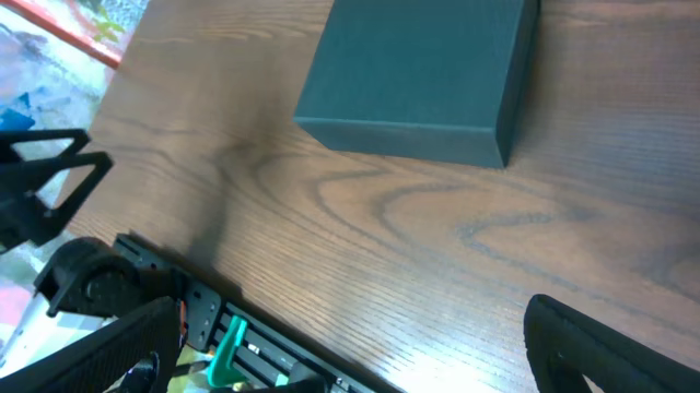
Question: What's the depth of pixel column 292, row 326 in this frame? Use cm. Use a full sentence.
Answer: Pixel column 292, row 326 appears at a camera distance of 40.2 centimeters.

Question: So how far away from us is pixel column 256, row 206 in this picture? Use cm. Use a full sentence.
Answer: Pixel column 256, row 206 has a depth from the camera of 48.3 centimeters.

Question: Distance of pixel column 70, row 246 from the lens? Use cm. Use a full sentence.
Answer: Relative to the camera, pixel column 70, row 246 sits at a depth of 39.1 centimeters.

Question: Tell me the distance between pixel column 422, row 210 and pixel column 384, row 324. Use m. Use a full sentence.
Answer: The segment joining pixel column 422, row 210 and pixel column 384, row 324 has a length of 0.121 meters.

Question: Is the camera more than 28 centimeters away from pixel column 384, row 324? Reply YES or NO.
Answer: YES

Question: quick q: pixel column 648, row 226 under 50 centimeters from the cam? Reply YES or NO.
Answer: YES

